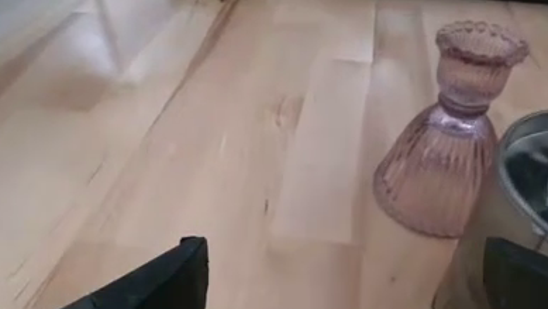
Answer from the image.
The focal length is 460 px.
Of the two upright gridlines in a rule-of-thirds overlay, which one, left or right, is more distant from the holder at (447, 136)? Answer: left
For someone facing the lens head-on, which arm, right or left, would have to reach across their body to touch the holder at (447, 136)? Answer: right
